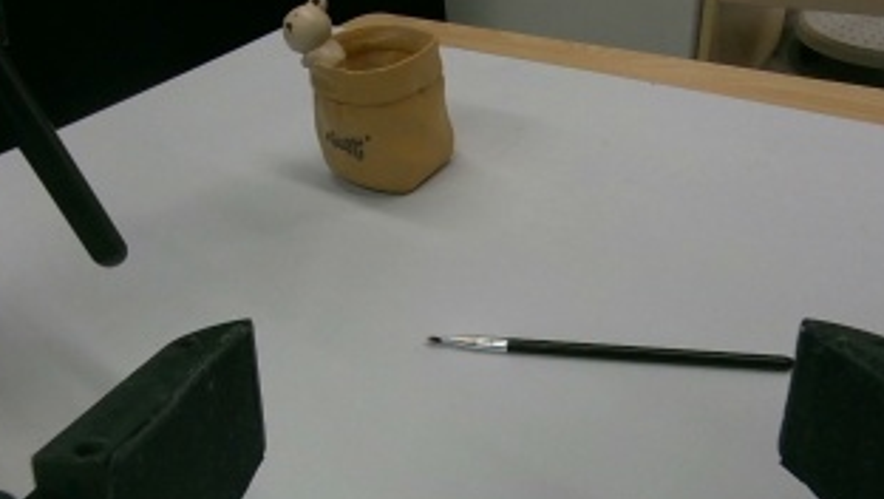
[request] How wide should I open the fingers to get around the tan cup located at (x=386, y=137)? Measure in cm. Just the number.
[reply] 7.7
